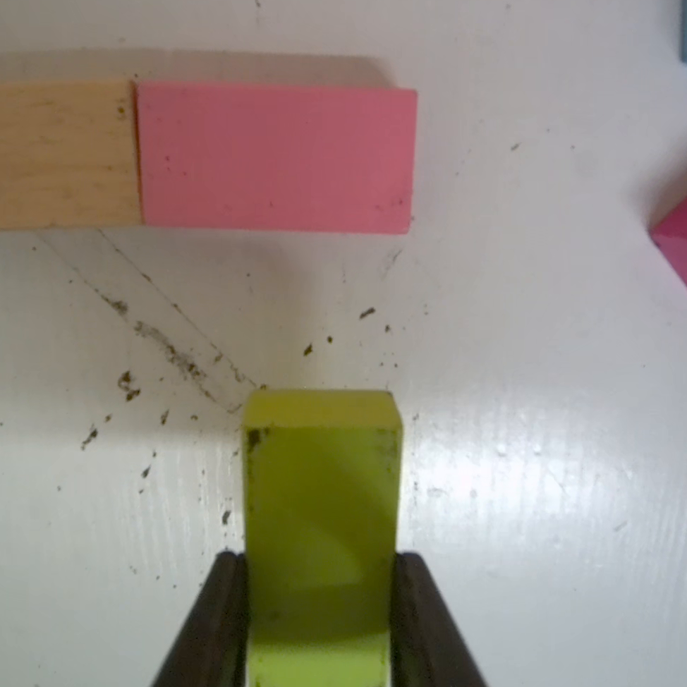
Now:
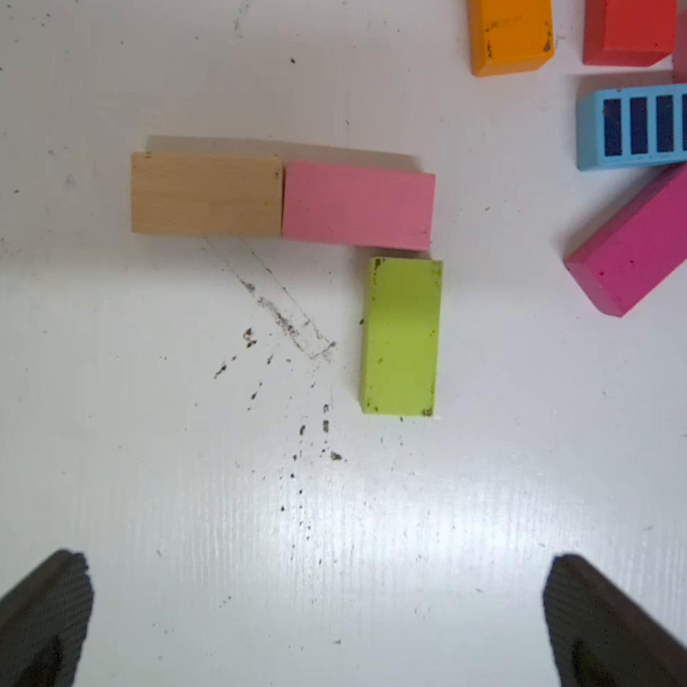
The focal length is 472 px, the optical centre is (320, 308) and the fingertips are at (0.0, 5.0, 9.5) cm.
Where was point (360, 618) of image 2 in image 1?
out of view
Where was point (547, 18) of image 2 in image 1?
out of view
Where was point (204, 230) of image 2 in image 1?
[7, 223]
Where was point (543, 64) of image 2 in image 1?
out of view
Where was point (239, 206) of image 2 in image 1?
[62, 176]
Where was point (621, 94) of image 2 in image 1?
out of view
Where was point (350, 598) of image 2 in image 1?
out of view
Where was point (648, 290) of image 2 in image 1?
out of view
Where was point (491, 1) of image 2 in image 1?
out of view
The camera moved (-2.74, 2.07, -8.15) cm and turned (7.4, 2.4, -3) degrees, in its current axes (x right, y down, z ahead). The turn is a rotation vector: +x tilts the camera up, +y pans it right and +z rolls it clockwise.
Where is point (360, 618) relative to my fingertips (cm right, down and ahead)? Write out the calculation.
In image 1: out of view, so can't triangulate
Depth by eye ~ 21.1 cm
Right of the camera ~ 1.8 cm
Down from the camera ~ 13.0 cm
Offset = (right, down, depth) - fingertips = (1.8, 13.0, 21.1) - (0.0, 5.0, 9.5) = (1.8, 8.0, 11.6) cm
Is that point where the fingertips would close? no
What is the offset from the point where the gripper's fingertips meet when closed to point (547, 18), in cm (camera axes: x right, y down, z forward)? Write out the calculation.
In image 1: out of view, so can't triangulate
Depth by eye ~ 18.4 cm
Right of the camera ~ 8.9 cm
Down from the camera ~ -10.6 cm
Offset = (right, down, depth) - fingertips = (8.9, -10.6, 18.4) - (0.0, 5.0, 9.5) = (8.9, -15.6, 8.9) cm
Is that point where the fingertips would close? no
